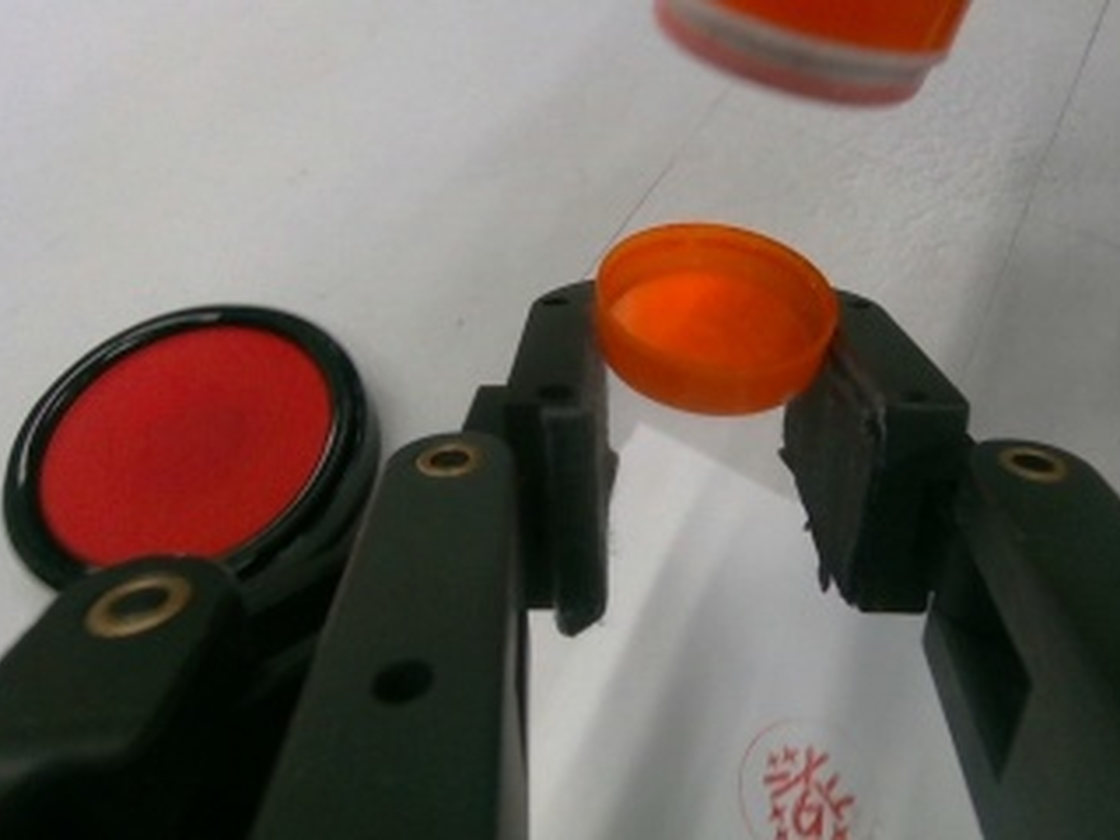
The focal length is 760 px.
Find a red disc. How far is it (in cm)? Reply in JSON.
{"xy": [187, 446], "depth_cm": 15.1}
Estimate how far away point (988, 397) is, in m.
0.175
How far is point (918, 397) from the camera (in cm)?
8.1
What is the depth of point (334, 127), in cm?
21.7
